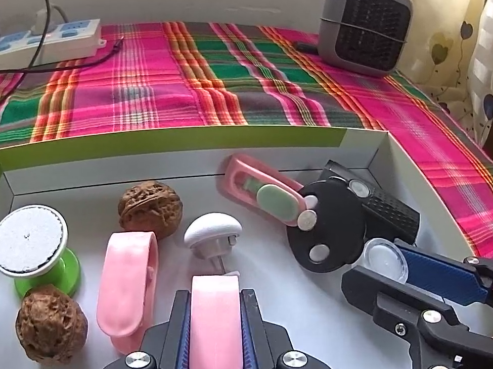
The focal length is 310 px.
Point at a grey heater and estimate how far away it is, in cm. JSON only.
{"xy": [366, 15], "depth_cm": 27.3}
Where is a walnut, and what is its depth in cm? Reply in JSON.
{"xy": [52, 324], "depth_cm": 9.1}
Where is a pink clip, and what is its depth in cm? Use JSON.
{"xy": [215, 322], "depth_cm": 10.1}
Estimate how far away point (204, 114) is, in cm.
22.2
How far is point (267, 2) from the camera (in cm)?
44.7
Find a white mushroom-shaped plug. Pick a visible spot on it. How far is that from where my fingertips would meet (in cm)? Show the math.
Where the fingertips would meet: at (213, 301), depth ~ 13.1 cm
White mushroom-shaped plug: at (212, 233), depth ~ 12.9 cm
Forward = object depth - fingertip depth = 12.9 - 13.1 = -0.2 cm
Right of the fingertips ~ 0.0 cm
Down from the fingertips ~ -2.9 cm
Total distance = sqrt(forward**2 + right**2 + down**2) = sqrt((-0.2)**2 + 0.0**2 + (-2.9)**2) = 2.9 cm
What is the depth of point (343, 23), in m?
0.284
